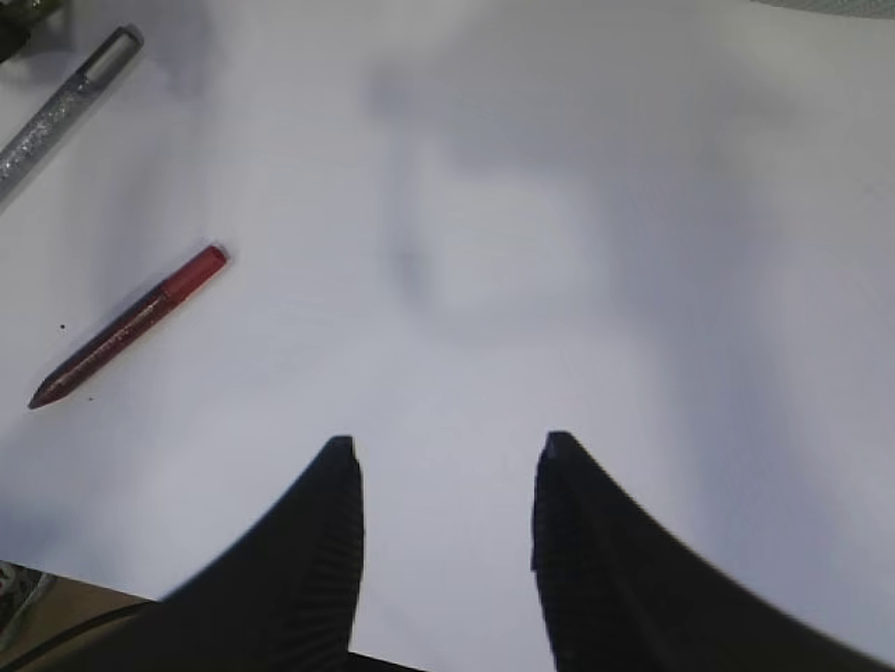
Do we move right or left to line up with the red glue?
Left.
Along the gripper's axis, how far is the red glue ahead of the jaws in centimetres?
Approximately 22.0 cm.
